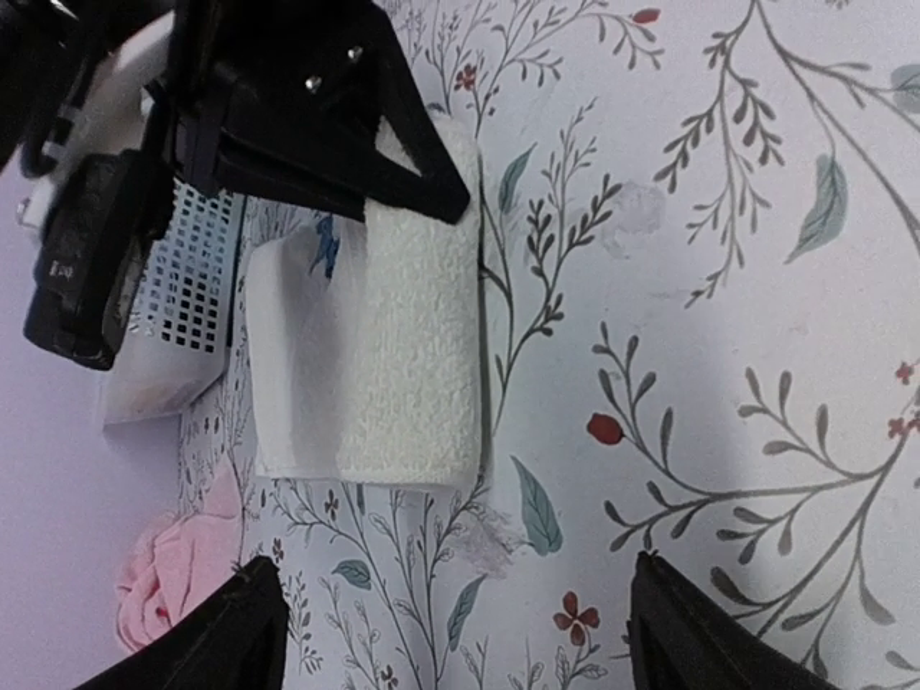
**Question:** Relative to my fingertips, how far to the side is the towel at (x=183, y=557) (mm)?
**Answer:** 234 left

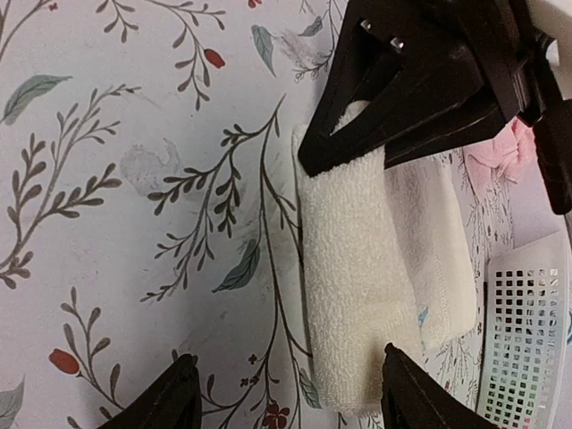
**Question:** Relative to my fingertips, how far to the side is the towel at (x=505, y=155) (mm)?
**Answer:** 300 right

